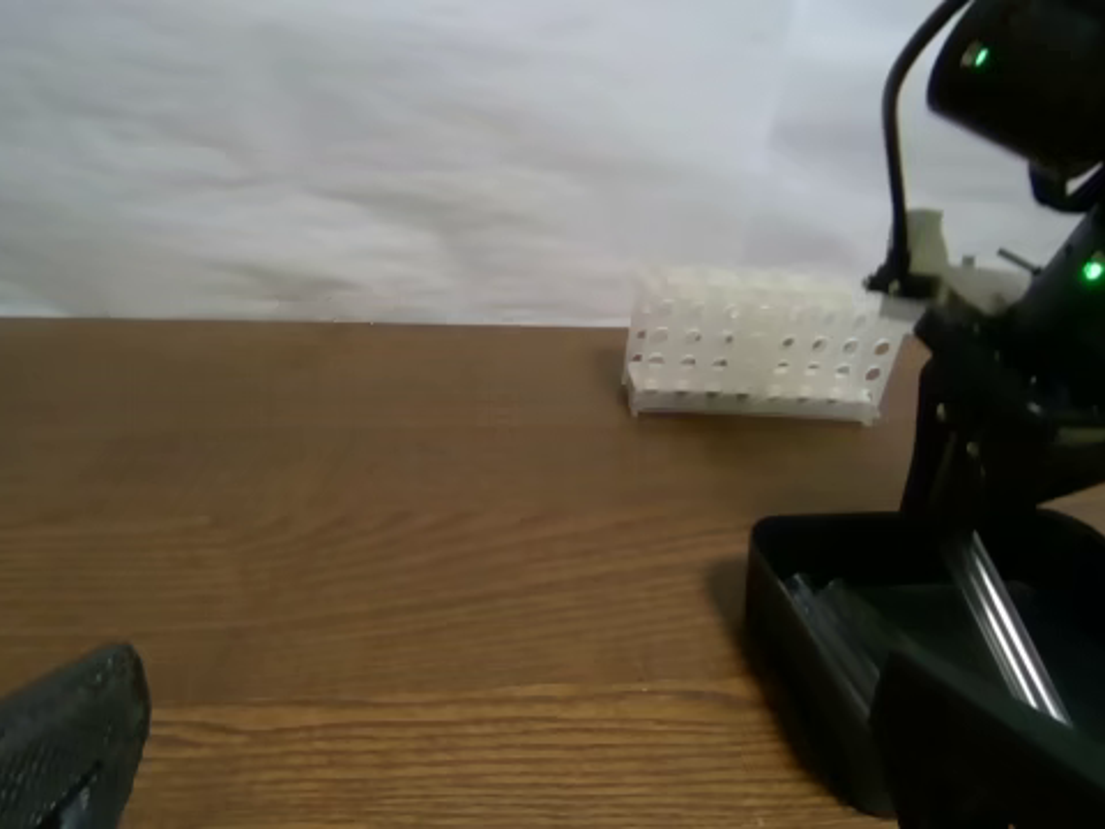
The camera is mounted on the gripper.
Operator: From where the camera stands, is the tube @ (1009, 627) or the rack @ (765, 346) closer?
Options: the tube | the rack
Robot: the tube
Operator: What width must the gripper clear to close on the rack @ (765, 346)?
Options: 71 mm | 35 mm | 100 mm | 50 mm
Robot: 100 mm
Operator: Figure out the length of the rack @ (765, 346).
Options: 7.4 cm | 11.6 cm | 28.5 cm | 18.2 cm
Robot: 18.2 cm
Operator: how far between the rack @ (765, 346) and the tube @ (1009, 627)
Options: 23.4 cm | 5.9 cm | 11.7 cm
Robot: 23.4 cm
